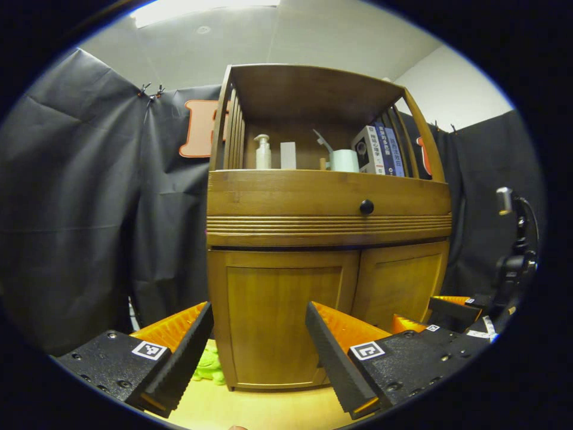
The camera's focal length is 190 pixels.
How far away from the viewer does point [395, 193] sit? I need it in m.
Relative to the camera, point [395, 193] sits at a depth of 0.332 m.
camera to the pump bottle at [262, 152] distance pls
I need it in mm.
The pump bottle at [262, 152] lies at roughly 551 mm from the camera.
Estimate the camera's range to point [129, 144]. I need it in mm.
The range from the camera to point [129, 144] is 477 mm.
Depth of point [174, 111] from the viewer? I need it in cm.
In this image, the depth of point [174, 111] is roughly 61.6 cm.
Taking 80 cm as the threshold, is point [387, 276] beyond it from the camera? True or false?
False
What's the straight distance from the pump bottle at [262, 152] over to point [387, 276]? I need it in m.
Point [387, 276] lies at a distance from the pump bottle at [262, 152] of about 0.501 m.
